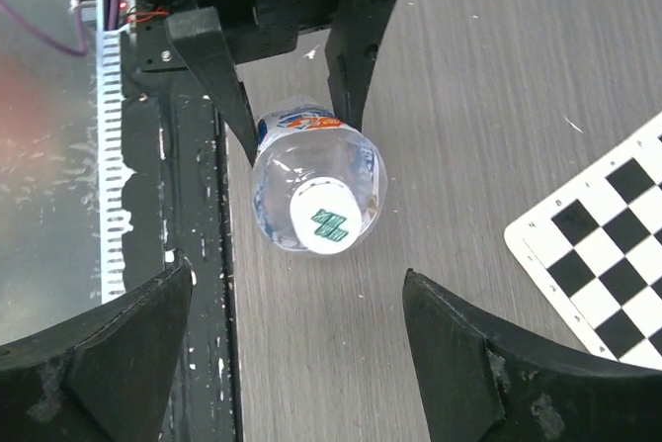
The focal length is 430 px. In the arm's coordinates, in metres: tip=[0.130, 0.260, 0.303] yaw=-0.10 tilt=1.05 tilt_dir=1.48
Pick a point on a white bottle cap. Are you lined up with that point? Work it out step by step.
White bottle cap: pixel (325, 211)
Going straight down, the gripper lands at: (301, 294)
Error right in the image ≈ 0.013 m
Error up in the image ≈ 0.031 m
Image right, in the arm's axes = (cos(yaw), sin(yaw)) = (cos(-0.10), sin(-0.10)) = (0.995, -0.100)
Image up, in the arm's axes = (-sin(yaw), cos(yaw)) = (0.100, 0.995)
Move = error right × image right + error up × image up = 0.013 × (0.995, -0.100) + 0.031 × (0.100, 0.995) = (0.016, 0.030) m
Target = tip + move = (0.130, 0.260) + (0.016, 0.030) = (0.146, 0.290) m
Distance to move = √(0.016² + 0.030²) = 0.034 m
Lined up (within 0.02 m)? 0.034 ≥ 0.02, so no
